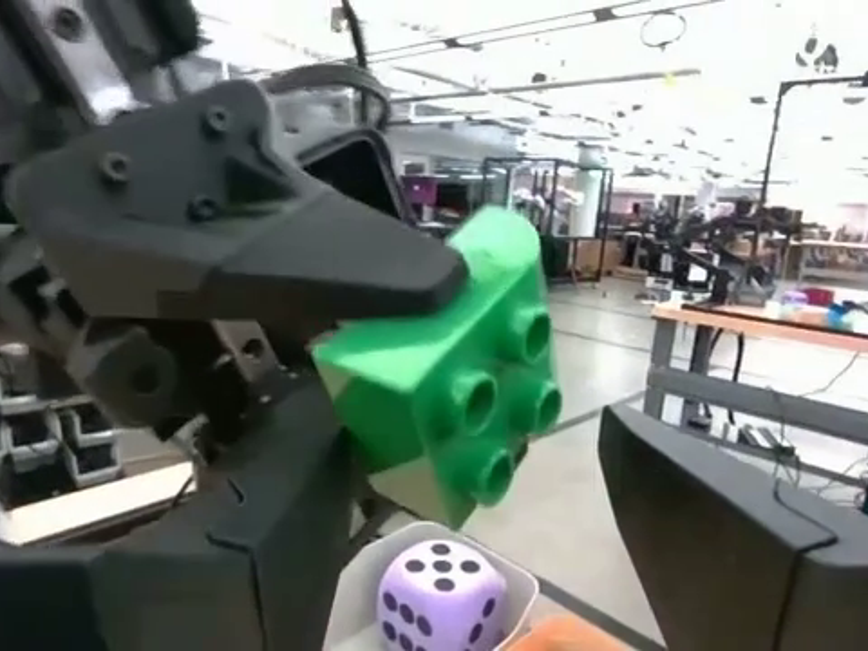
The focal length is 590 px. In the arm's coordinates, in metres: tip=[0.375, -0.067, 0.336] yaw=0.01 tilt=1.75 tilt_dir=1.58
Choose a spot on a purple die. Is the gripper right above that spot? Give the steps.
Purple die: at (434, 594)
Spot straight below the gripper: (477, 427)
Error right in the image ≈ 0.001 m
Error up in the image ≈ 0.304 m, after correcting for the viewing angle (in raw pixels, the point is below the landing spot)
Image right, in the arm's axes = (cos(yaw), sin(yaw)) = (cos(0.01), sin(0.01)) = (1.000, 0.010)
Image up, in the arm's axes = (-sin(yaw), cos(yaw)) = (-0.010, 1.000)
Move = error right × image right + error up × image up = 0.001 × (1.000, 0.010) + 0.304 × (-0.010, 1.000) = (-0.002, 0.304) m
New position = tip + move = (0.375, -0.067) + (-0.002, 0.304) = (0.373, 0.237) m
Length of the move = √((-0.002)² + 0.304²) = 0.304 m
Lined up (within 0.02 m)? 0.304 ≥ 0.02, so no
